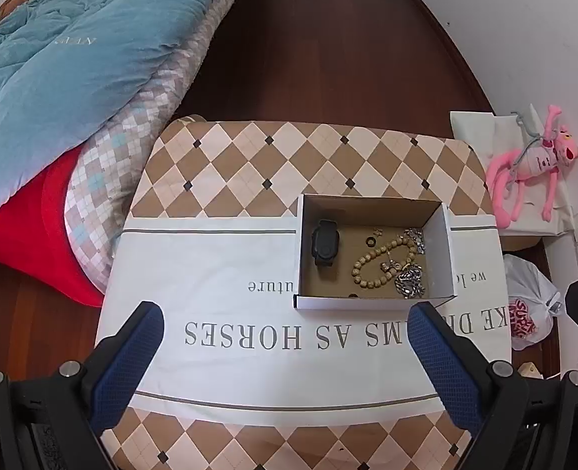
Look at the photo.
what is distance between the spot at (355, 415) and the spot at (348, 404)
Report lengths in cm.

About 1.6 centimeters, straight-line.

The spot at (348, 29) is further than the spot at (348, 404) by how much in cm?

Depth difference is 106.9 centimeters.

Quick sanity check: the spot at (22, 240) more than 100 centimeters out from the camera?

no

